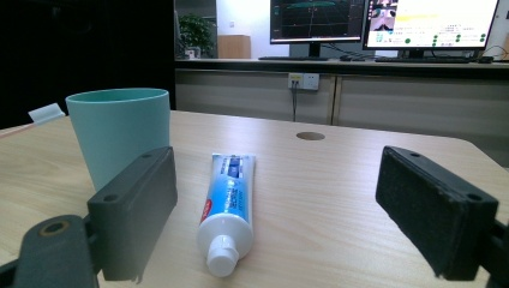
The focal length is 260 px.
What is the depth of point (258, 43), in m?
3.90
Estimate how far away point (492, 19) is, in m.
1.26
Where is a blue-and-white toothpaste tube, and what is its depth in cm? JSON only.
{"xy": [225, 237], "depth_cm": 16.4}
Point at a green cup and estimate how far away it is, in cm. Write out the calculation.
Pixel: (119, 117)
Opposite edges: (79, 144), (168, 113)
Span in pixels = sqrt((168 - 79)^2 + (144 - 113)^2) = 94 px
Physical span ≈ 7.9 cm
Depth = focal length * physical span / span in pixels = 260 * 7.9 / 94 = 21.9 cm
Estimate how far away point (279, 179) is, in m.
0.30
